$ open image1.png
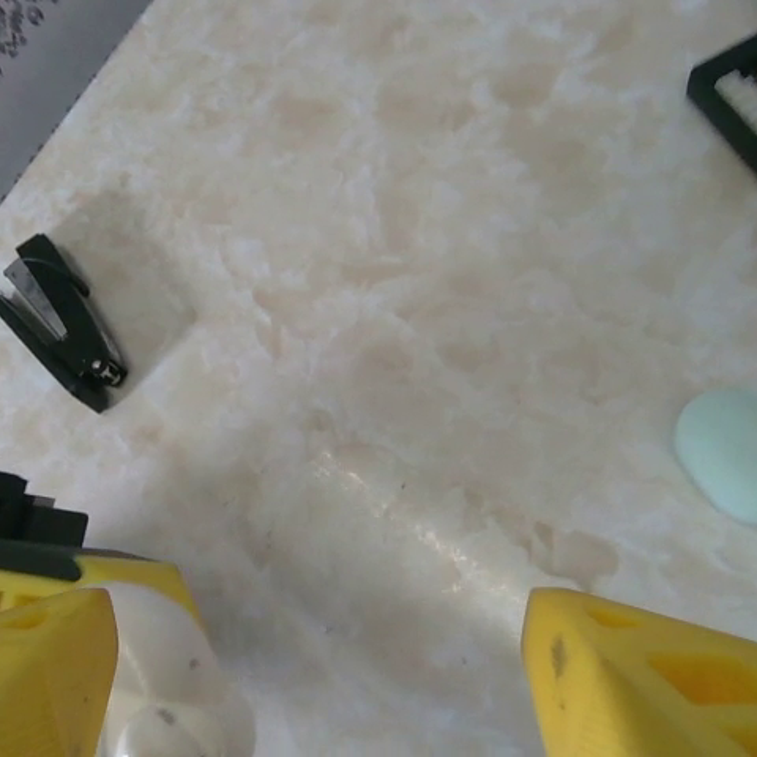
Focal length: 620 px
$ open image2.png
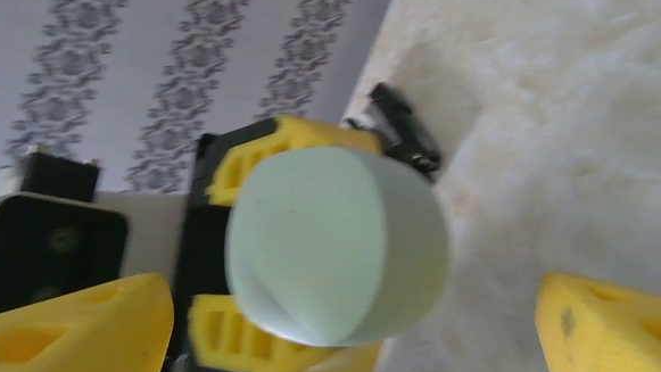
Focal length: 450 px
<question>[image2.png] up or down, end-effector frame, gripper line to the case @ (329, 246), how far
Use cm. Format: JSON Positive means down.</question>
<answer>{"down_cm": -1.4}</answer>
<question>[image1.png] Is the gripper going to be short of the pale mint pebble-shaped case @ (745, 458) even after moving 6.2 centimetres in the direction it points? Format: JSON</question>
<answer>{"estimate": true}</answer>
